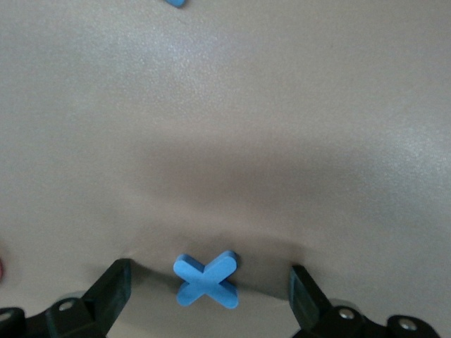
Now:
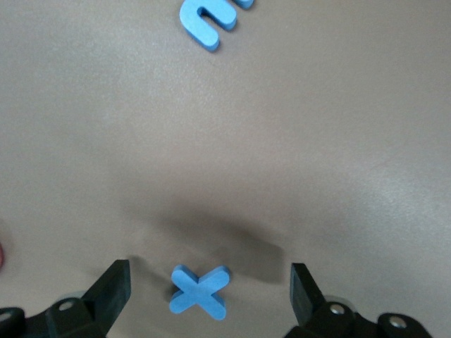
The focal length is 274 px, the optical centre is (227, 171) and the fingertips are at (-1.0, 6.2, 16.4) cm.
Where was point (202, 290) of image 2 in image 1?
[209, 278]
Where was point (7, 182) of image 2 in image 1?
out of view
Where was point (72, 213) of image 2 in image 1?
[60, 212]
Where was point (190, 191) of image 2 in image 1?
[181, 173]
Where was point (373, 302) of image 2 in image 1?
[406, 273]
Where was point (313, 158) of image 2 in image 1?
[316, 117]
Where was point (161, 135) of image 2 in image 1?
[138, 115]
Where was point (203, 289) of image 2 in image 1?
[209, 277]
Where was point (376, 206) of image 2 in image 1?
[399, 163]
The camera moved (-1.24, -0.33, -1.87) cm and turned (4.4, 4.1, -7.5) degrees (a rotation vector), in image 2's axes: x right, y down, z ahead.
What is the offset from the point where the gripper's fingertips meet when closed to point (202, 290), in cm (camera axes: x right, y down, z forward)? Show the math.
Same point in image 1: (209, 278)
Lens distortion: small
Corrected for the turn = (209, 278) rotated by (-4.4, -4.1, 7.5) degrees = (172, 299)
Disparity in x = 172 - 202 = -30 px
Pixels from centre = 172 - 227 = -55 px
Depth = (focal length · move right - pixels from centre · move ahead) / disparity = (274 · (-1.24) - (-55) · (-1.87)) / (-30) = (-339.76 - 102.85) / (-30) = -442.61 / (-30) = 14.8 cm
Right of the camera = (x - centre x) · depth / focal length = (202 - 227) · 14.8 / 274 = -1.4 cm
Down from the camera = (y - centre y) · depth / focal length = (290 - 171) · 14.8 / 274 = 6.4 cm
From the fingertips = (right, down, depth) - fingertips = (-1.4, 6.4, 14.8) - (-1.0, 6.2, 16.4) = (-0.4, 0.2, -1.6) cm
Between the fingers? yes
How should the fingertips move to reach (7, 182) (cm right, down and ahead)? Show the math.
Same point in image 1: out of view, so can't triangulate
Estimated depth ≈ 14.9 cm
Right of the camera = (x - centre x) · depth / focal length = (7 - 227) · 14.9 / 274 = -12.0 cm
Down from the camera = (y - centre y) · depth / focal length = (182 - 171) · 14.9 / 274 = 0.6 cm
From the fingertips = (right, down, depth) - fingertips = (-12.0, 0.6, 14.9) - (-1.0, 6.2, 16.4) = (-11.0, -5.6, -1.5) cm
Between the fingers? no
